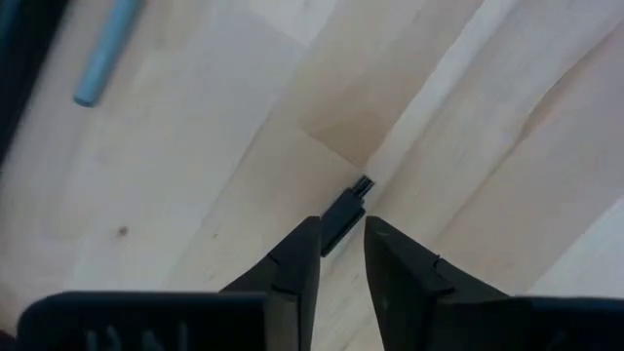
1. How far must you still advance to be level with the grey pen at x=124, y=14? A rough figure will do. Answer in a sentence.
Only counting the approach direction, the grey pen at x=124, y=14 is forward of the fingertip plane by 5 centimeters.
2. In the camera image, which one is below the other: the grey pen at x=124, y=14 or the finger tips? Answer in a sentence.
In the camera image, the finger tips are below the grey pen at x=124, y=14.
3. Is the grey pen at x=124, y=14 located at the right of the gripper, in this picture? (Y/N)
N
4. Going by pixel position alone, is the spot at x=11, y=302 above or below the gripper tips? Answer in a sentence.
The spot at x=11, y=302 appears below the gripper tips in the photo.
